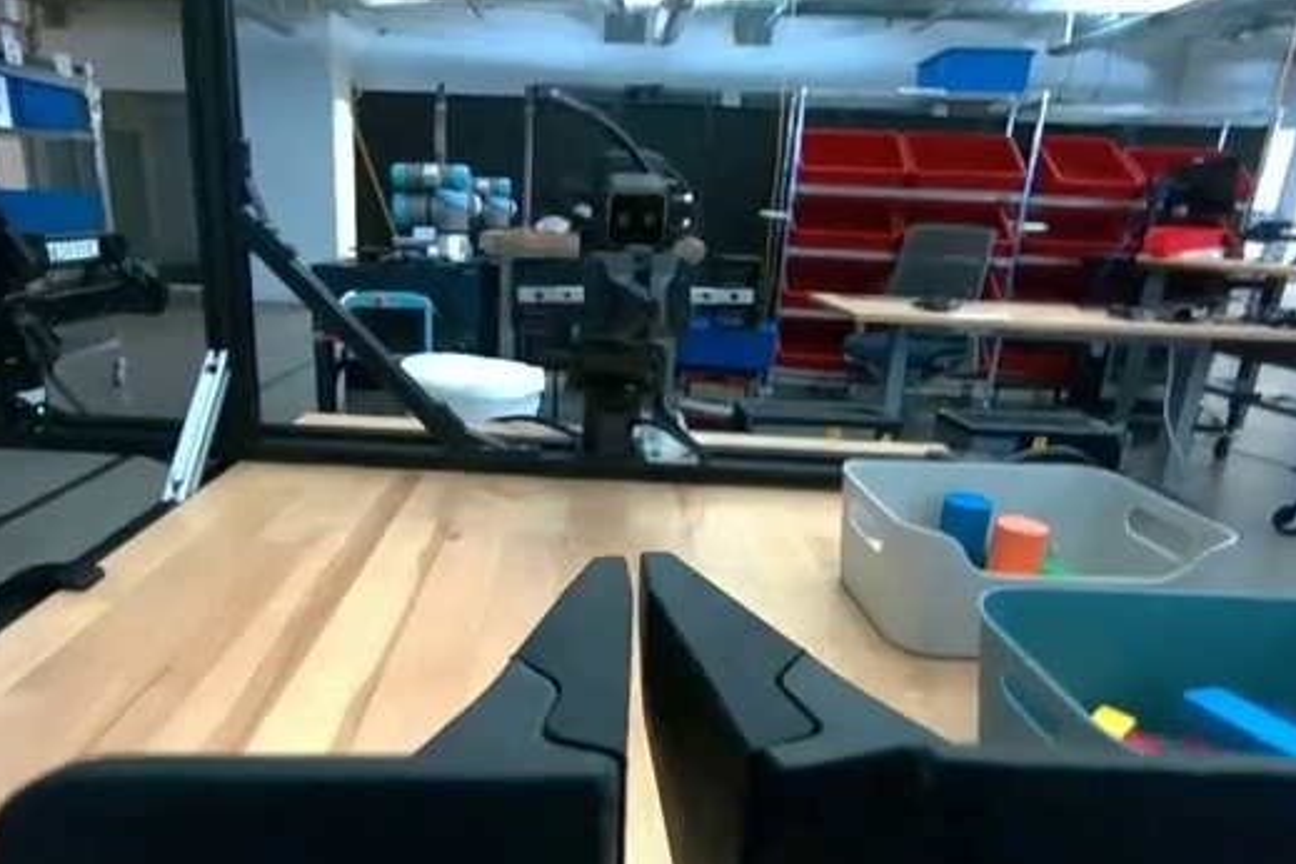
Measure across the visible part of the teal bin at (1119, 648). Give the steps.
Real size: about 7.0 cm
Edges: (1160, 734), (1164, 591)
Size in pixels = sqrt((1164 - 1160)^2 + (734 - 591)^2) = 143 px
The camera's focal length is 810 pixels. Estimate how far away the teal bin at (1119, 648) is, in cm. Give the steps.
Depth = focal length * real size / size in pixels = 810 * 7.0 / 143 = 39.7 cm
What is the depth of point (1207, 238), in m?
3.603
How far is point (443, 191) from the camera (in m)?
2.686
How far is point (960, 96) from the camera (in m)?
3.974
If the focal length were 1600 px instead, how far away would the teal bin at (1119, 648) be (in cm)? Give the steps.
Depth = focal length * real size / size in pixels = 1600 * 7.0 / 143 = 78.3 cm
